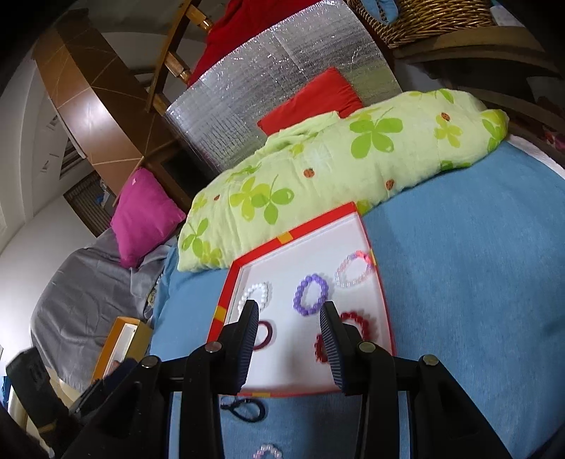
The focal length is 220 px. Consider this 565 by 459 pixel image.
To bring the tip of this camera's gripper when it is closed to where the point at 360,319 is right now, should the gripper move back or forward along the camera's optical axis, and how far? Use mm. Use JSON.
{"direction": "forward", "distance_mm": 86}

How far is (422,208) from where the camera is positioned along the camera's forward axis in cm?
27.2

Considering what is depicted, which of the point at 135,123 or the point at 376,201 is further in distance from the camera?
the point at 135,123

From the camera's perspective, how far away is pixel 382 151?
0.288 m

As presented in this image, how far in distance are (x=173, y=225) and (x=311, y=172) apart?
2.136 feet

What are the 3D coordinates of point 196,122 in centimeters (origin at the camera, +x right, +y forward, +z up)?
(-42.9, 84.3, 60.2)

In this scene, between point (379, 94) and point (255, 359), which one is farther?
point (379, 94)

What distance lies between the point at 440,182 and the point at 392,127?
0.392 feet

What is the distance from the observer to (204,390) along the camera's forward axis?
5.4cm

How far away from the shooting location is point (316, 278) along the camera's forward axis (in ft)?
0.968

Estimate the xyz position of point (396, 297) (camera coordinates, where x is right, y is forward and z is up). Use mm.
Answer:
(122, 215, -53)

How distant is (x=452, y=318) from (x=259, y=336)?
24.7 centimetres

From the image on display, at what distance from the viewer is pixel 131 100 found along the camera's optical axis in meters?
0.733

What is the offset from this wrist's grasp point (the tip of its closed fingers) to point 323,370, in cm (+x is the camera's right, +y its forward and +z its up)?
(3.8, 7.3, -9.2)

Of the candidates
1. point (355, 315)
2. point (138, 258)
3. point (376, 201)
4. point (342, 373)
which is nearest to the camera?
point (342, 373)

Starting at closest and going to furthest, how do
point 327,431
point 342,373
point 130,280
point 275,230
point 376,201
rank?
point 342,373, point 327,431, point 376,201, point 275,230, point 130,280

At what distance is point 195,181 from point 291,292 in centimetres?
93.4

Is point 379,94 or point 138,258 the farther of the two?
point 138,258

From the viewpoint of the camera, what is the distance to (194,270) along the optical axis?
1.718 ft

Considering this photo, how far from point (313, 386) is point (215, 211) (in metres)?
0.415

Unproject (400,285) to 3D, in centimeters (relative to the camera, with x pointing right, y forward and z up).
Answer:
(13.0, 22.1, -4.2)

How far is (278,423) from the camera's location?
18.3 centimetres

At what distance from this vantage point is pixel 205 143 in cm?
92.1

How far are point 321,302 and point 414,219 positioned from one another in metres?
0.177

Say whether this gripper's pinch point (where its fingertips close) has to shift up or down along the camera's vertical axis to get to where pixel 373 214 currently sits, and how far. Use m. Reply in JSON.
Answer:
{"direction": "up", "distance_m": 0.093}

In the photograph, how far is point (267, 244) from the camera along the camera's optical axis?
15.98 inches

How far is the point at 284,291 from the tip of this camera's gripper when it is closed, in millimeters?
197
